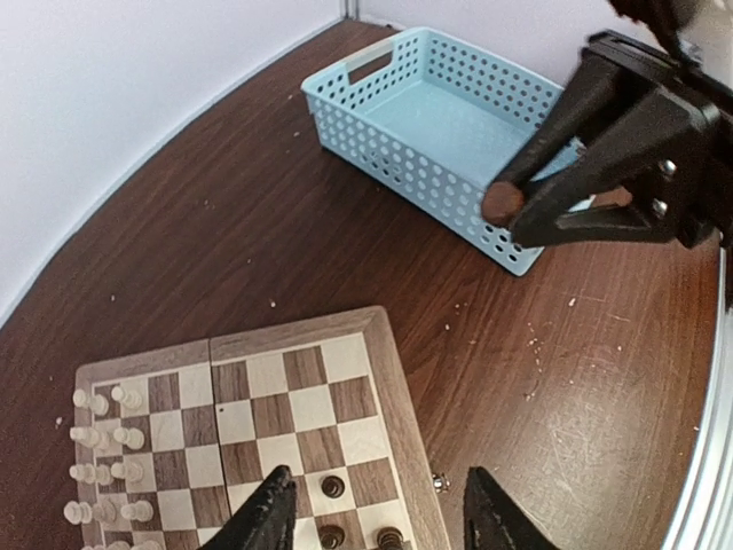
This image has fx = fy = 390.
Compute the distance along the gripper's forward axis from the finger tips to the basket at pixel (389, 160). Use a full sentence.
The axial distance from the jaws to the basket at pixel (389, 160) is 30.0 centimeters.
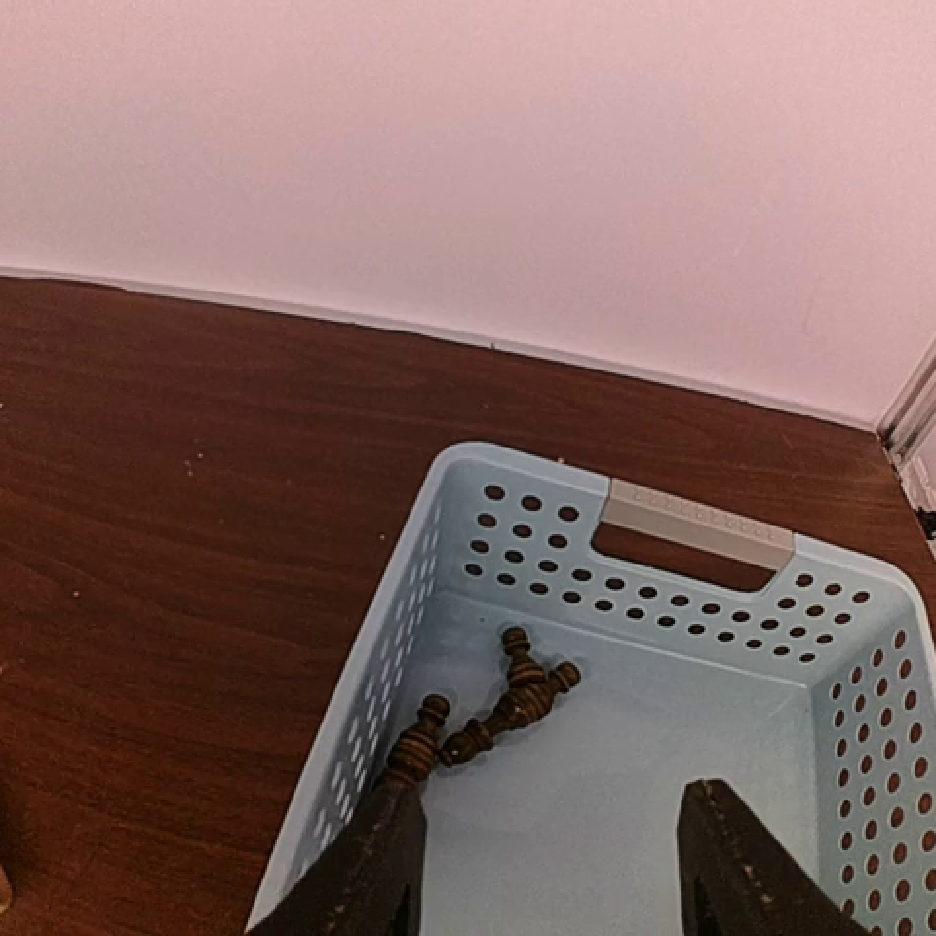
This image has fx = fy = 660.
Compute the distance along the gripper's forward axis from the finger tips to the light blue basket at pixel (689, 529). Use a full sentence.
The axial distance from the jaws to the light blue basket at pixel (689, 529) is 15.5 centimeters.
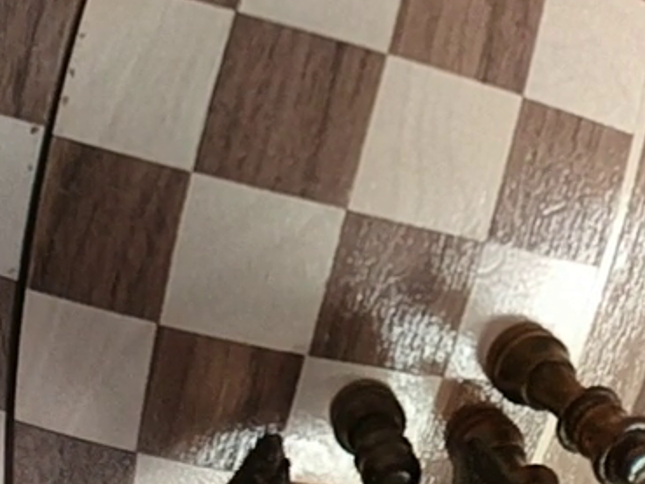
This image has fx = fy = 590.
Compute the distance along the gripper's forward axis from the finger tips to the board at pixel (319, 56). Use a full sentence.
The axial distance from the jaws to the board at pixel (319, 56) is 4.3 centimeters.
